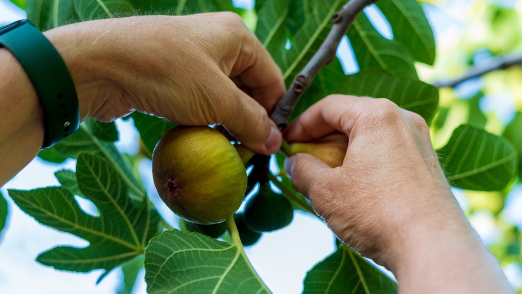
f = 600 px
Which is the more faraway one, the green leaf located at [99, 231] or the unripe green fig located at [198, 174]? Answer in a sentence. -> When the green leaf located at [99, 231] and the unripe green fig located at [198, 174] are compared by camera distance, the farther is the green leaf.
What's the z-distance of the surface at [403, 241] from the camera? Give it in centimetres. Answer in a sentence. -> In this image, the depth of the surface at [403, 241] is roughly 26.7 centimetres.
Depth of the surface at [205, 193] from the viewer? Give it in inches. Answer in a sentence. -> The z-distance from the camera to the surface at [205, 193] is 12.0 inches.
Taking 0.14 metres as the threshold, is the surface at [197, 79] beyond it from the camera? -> Yes
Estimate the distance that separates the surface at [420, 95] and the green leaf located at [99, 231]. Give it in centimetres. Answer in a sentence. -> The distance separating the surface at [420, 95] and the green leaf located at [99, 231] is roughly 22.1 centimetres.
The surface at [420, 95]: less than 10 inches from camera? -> No
